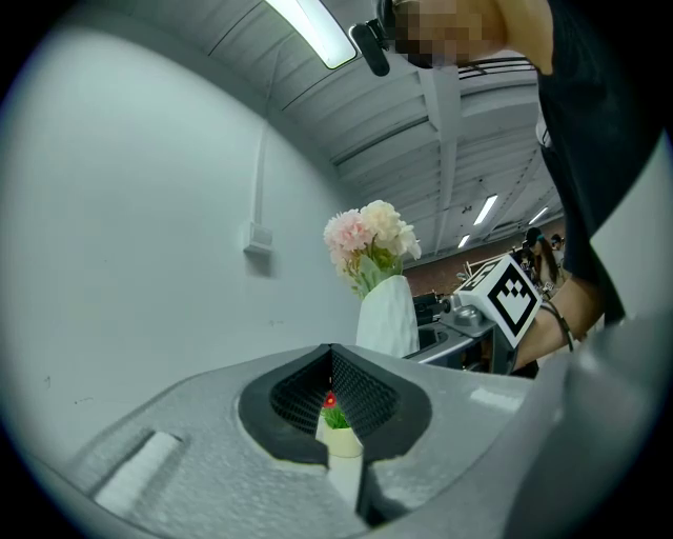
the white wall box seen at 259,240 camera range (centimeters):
89
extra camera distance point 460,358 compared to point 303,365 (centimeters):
3
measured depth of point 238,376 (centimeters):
6
